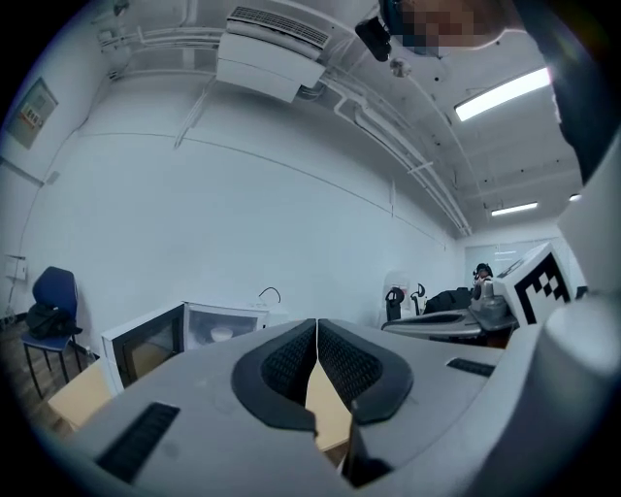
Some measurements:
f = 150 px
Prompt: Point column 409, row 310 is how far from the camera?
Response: 1.468 meters

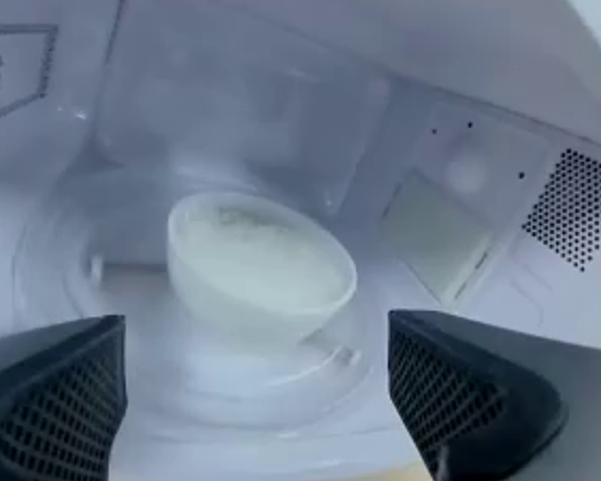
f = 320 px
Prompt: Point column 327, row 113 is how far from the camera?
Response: 0.291 meters

